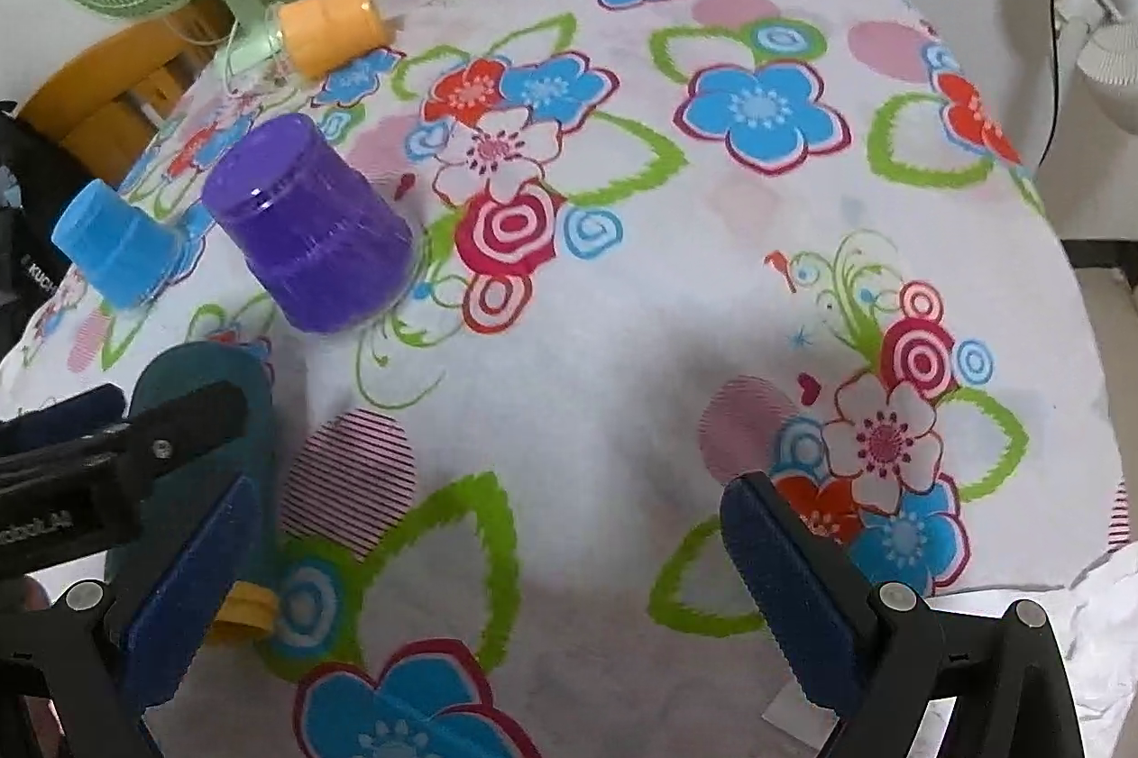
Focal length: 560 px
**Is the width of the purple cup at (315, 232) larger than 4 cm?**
yes

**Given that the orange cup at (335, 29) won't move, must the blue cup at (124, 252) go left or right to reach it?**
right

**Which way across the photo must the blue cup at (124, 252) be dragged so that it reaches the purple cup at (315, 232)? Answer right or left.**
right

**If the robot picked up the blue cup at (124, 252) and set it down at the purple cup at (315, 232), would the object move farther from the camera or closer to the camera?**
closer

